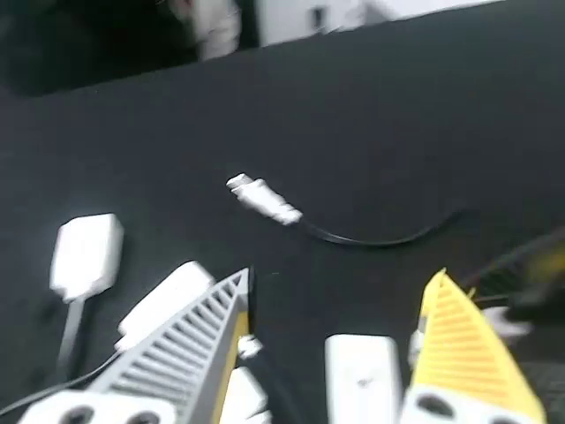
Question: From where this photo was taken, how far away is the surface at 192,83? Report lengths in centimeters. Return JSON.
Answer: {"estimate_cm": 39.4}

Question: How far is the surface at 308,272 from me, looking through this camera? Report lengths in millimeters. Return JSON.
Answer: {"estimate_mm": 251}

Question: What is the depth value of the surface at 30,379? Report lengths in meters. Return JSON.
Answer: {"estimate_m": 0.222}

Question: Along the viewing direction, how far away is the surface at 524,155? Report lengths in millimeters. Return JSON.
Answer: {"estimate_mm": 304}

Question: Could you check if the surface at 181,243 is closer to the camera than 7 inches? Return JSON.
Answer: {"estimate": false}

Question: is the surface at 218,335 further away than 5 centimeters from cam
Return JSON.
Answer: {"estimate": true}

